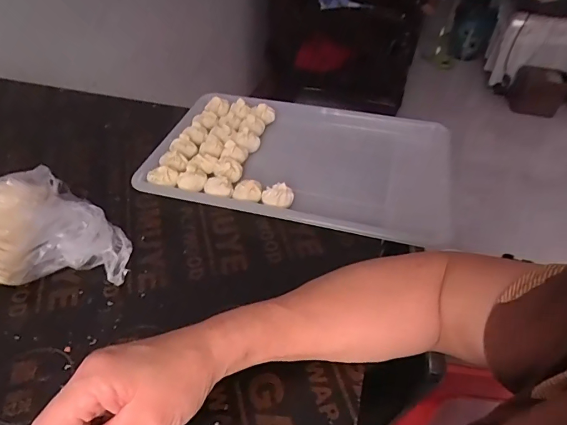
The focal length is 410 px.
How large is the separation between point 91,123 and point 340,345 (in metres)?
0.49

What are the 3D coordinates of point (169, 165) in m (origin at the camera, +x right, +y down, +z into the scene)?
(-0.140, -0.058, 0.510)

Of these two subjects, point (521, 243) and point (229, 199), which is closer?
point (229, 199)

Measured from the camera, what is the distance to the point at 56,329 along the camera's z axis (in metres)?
0.36

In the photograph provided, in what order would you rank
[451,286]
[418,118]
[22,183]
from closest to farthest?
[451,286] → [22,183] → [418,118]

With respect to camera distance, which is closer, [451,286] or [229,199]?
[451,286]

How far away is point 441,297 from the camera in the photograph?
329 millimetres

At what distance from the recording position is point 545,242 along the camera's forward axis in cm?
151.2

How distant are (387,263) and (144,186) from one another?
292mm

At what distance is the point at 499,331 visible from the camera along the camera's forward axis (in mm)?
271

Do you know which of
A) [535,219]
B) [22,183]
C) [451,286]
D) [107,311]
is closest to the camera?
[451,286]

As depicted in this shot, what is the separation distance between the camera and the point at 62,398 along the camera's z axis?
0.24 meters

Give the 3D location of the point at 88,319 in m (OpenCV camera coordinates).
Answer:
(-0.176, 0.096, 0.374)

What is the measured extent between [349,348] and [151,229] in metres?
0.25

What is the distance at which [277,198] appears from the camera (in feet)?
1.51

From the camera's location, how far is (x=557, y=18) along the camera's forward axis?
1.51 metres

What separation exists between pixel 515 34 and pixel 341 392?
1786mm

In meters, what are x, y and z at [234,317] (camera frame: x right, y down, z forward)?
(-0.034, 0.074, 0.291)

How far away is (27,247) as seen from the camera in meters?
0.40

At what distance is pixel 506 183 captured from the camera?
1.65m

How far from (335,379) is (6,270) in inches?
12.11

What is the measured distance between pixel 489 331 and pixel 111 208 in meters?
0.40
